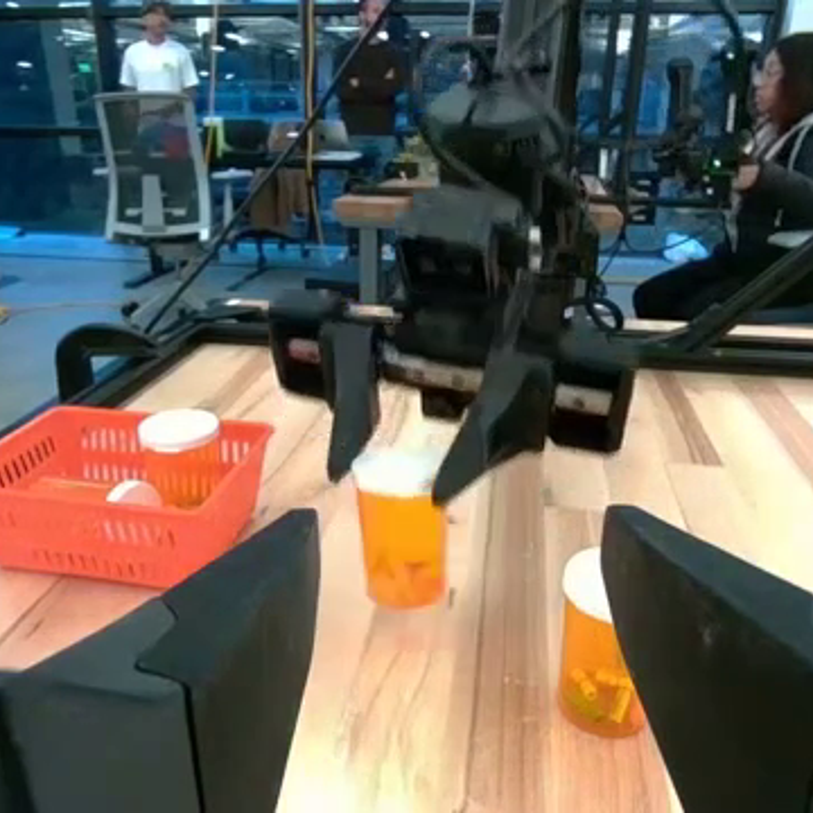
Q1. fingertips to the bottle under 10cm?
A1. No.

Q2. What advance is still needed to bring the fingertips level with the basket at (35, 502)? (in centimetres)
A2. Around 23.3cm forward.

Q3. Do we move right or left to line up with the basket?
A3. Left, I think.

